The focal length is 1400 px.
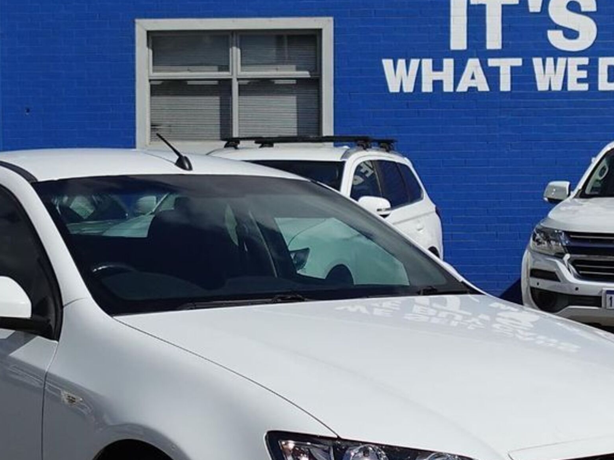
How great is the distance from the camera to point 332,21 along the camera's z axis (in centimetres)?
1524

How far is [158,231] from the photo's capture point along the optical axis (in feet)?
16.0

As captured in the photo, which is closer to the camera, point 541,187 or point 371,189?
point 371,189

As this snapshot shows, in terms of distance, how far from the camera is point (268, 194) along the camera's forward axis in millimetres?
5373

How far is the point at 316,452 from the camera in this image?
3560 millimetres

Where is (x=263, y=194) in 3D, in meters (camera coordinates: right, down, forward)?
(-0.17, -0.13, 5.35)

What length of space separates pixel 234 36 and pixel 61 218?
35.7 ft

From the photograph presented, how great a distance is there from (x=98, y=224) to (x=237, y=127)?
1085cm

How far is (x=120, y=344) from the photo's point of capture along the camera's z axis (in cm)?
416

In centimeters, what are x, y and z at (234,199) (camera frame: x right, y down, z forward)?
(-27, -11, 522)

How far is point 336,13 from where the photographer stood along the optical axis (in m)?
15.3

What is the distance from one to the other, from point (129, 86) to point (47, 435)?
36.7 ft

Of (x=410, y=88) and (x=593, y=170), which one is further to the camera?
(x=410, y=88)

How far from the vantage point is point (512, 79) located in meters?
15.2

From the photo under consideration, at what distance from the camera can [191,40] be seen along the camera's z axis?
15457 millimetres

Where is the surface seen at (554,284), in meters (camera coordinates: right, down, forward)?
(1.85, 0.41, 10.61)

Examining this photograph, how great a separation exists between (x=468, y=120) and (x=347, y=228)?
1000cm

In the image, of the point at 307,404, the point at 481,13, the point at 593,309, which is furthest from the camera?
the point at 481,13

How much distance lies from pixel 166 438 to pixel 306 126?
11853mm

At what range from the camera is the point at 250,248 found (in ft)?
16.4

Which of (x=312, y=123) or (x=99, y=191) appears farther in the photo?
(x=312, y=123)

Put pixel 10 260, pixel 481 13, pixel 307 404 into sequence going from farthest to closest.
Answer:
pixel 481 13 > pixel 10 260 > pixel 307 404

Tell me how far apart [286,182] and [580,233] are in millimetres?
5443
